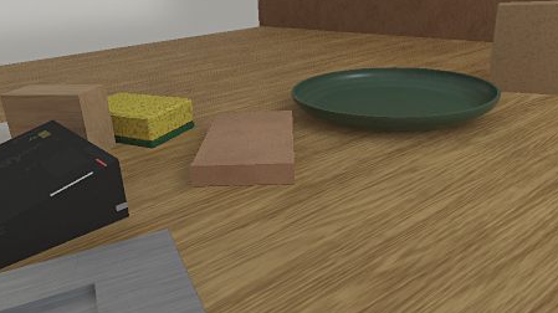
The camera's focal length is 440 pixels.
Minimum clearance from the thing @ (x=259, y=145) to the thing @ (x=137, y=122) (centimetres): 2.8 cm
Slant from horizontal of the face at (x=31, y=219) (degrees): 90°
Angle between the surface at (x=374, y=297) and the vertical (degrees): 90°
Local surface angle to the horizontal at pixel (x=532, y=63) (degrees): 90°
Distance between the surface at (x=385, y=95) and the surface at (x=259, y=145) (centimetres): 21.9 cm
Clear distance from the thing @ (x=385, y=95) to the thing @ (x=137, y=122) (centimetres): 10.0 cm
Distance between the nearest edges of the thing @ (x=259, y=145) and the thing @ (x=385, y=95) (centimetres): 1.2 cm
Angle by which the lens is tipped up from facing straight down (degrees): 67°
